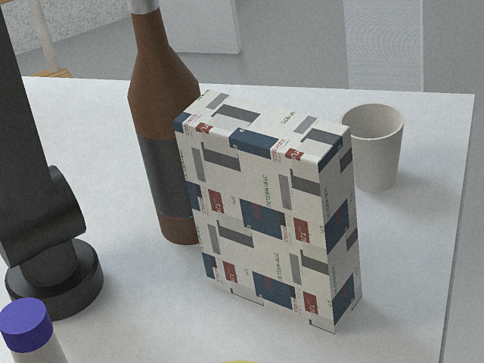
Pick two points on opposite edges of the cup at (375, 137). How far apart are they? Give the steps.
Real span ~ 10.3 cm
Edge pixels: (367, 103), (389, 188)
Apparent span = sqrt((389 - 367)**2 + (188 - 103)**2) = 88 px
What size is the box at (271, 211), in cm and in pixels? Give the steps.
Real span ~ 16.8 cm
Edge pixels: (193, 217), (356, 205)
Apparent span = sqrt((356 - 193)**2 + (217 - 205)**2) = 163 px
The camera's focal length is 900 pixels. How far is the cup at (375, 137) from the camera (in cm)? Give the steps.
Depth = focal length * real span / apparent span = 900 * 10.3 / 88 = 105.3 cm
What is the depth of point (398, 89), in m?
2.591
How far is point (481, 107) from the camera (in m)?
2.717
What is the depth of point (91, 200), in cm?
111.3
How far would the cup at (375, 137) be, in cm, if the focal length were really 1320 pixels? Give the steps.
Depth = focal length * real span / apparent span = 1320 * 10.3 / 88 = 154.5 cm
